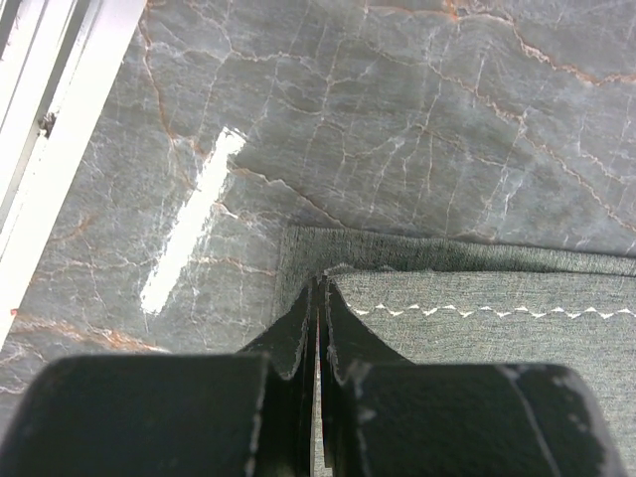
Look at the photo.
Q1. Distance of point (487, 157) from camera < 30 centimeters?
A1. yes

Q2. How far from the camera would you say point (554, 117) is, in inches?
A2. About 6.9 inches.

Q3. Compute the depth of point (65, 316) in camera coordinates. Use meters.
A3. I'd say 0.180 meters.

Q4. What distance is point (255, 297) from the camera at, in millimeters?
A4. It's 186 millimeters away.

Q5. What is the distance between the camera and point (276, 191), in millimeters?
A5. I'd estimate 172 millimeters.

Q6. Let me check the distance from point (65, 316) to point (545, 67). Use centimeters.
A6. Best guess: 24.5 centimeters.

